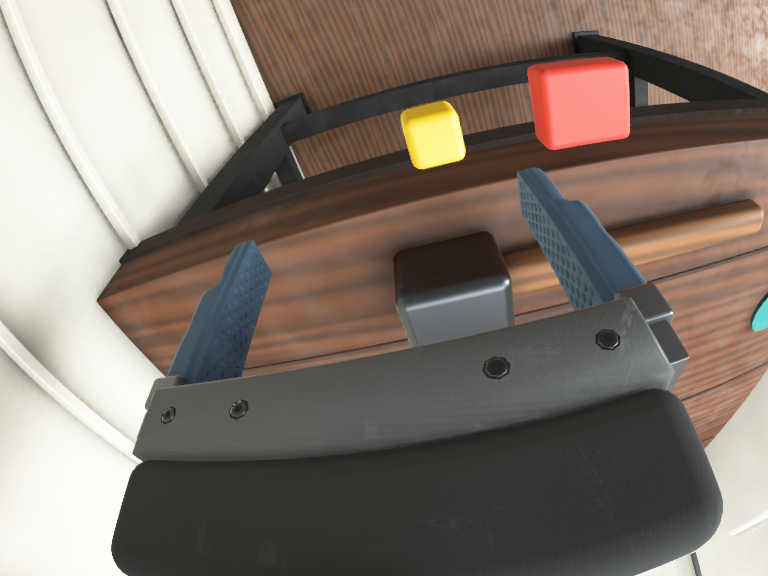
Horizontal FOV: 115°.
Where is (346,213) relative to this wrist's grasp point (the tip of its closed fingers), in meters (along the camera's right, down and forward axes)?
(-0.027, -0.027, 0.112)

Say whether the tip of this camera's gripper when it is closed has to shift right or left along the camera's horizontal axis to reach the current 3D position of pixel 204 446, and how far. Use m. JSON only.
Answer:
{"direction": "left", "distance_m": 0.036}

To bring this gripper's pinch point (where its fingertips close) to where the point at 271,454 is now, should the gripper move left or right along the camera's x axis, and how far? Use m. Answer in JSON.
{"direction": "left", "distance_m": 0.020}

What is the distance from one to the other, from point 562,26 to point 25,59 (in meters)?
1.08

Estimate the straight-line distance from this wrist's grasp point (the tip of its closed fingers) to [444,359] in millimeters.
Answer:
95

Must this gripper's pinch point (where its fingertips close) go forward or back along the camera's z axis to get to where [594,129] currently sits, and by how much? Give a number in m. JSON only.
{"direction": "forward", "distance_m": 0.035}

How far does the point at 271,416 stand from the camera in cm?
6.7

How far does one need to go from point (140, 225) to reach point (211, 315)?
1.212 feet

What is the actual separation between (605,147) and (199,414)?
295 mm

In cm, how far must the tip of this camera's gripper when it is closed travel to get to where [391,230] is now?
11.3

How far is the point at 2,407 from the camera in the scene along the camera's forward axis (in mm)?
179

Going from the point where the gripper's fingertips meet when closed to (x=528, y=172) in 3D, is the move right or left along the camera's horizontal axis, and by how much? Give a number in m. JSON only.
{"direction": "right", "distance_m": 0.054}

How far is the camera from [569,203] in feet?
0.36

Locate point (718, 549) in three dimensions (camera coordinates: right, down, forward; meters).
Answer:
(2.135, 1.669, 1.337)

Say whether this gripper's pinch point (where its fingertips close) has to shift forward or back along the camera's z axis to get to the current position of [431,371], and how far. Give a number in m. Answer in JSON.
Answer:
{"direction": "back", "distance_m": 0.087}

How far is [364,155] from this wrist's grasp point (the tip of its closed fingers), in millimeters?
927

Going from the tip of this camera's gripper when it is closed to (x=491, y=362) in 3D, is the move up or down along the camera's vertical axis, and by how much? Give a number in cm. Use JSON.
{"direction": "down", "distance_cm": 3.9}

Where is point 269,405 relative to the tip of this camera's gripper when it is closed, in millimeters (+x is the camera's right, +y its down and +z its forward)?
(-23, 49, -83)

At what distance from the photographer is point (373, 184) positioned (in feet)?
0.94

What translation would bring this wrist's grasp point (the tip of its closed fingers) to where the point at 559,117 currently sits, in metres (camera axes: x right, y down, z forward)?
(0.099, -0.070, 0.032)
